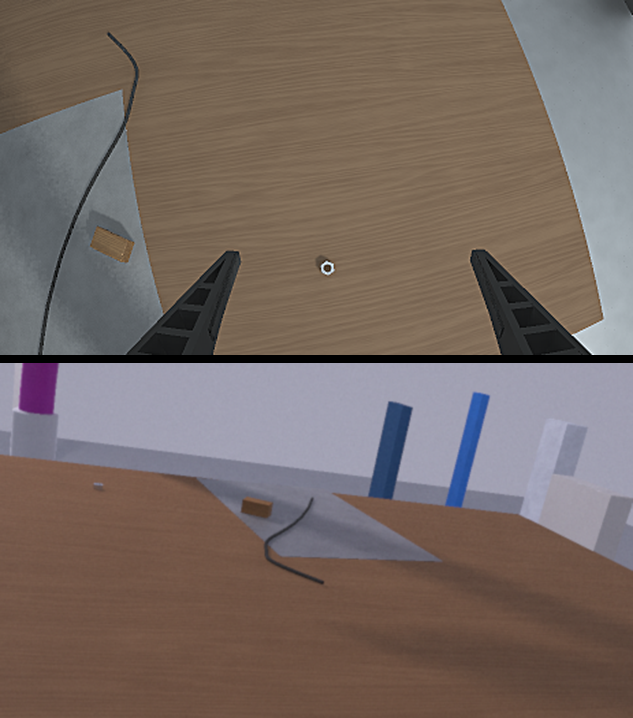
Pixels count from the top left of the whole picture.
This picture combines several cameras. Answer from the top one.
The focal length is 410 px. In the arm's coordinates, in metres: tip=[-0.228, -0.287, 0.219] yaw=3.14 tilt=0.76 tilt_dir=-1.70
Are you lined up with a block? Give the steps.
Block: pixel (113, 245)
Going straight down, the gripper lands at: (320, 275)
Gap right in the image: about -0.222 m
Gap up in the image: about 0.017 m
Image right, in the arm's axes = (cos(yaw), sin(yaw)) = (cos(3.14), sin(3.14)) = (-1.000, 0.002)
Image up, in the arm's axes = (-sin(yaw), cos(yaw)) = (-0.002, -1.000)
Move = gap right * image right + gap up * image up = -0.222 * (-1.000, 0.002) + 0.017 * (-0.002, -1.000) = (0.222, -0.017) m
New position = tip + move = (-0.228, -0.287) + (0.222, -0.017) = (-0.006, -0.304) m
Distance to move = sqrt(0.222^2 + (-0.017)^2) = 0.223 m
Lined up (within 0.02 m)? 0.223 >= 0.02, so no
